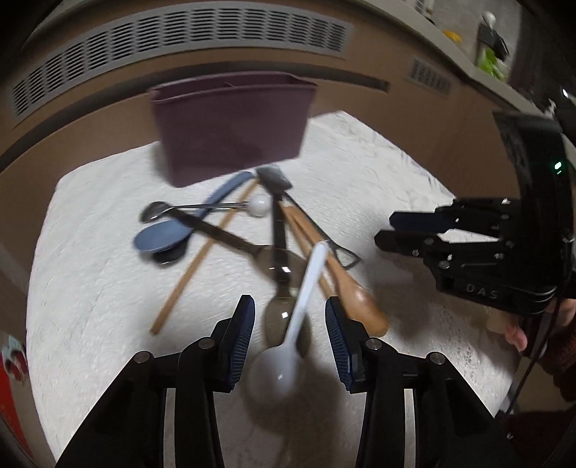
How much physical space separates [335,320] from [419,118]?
0.71m

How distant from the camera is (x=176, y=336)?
141 mm

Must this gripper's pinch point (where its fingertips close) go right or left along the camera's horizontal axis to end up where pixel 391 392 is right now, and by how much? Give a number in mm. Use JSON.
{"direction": "right", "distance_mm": 31}

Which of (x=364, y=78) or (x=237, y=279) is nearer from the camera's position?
(x=237, y=279)

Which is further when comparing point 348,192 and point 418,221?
point 348,192

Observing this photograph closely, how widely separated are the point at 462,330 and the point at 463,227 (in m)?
0.12

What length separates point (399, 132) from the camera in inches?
21.04

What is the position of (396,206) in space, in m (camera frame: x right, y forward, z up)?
(0.141, 0.267, 0.049)

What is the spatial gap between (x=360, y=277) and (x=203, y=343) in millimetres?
157

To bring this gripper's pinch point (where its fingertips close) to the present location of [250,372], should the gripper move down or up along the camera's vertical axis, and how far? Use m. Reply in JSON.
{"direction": "down", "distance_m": 0.052}

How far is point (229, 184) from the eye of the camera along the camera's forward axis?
0.24 metres

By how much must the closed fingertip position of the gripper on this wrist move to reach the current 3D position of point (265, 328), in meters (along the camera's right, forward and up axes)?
(-0.018, 0.022, -0.027)

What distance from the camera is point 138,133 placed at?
25.3 cm

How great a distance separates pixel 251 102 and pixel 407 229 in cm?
19.6

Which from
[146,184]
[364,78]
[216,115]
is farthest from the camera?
[364,78]

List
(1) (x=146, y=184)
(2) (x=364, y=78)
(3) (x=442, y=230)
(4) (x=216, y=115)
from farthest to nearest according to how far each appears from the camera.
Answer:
(2) (x=364, y=78), (1) (x=146, y=184), (4) (x=216, y=115), (3) (x=442, y=230)

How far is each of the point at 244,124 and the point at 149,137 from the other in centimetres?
18.7

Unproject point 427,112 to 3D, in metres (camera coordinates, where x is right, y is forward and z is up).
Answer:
(0.434, 0.511, 0.413)

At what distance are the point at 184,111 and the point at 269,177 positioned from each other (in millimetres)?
124

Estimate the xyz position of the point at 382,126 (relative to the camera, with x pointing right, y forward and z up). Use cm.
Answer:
(24.5, 49.1, 30.7)

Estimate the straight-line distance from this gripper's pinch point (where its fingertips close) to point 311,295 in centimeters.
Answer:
5.2

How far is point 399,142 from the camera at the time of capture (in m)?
0.57

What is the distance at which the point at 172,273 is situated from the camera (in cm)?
17.2

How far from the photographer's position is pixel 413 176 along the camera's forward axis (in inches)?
12.07

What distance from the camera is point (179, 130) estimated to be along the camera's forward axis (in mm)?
176

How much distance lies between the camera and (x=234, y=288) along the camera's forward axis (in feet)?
0.57

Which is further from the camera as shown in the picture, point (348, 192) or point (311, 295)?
point (348, 192)
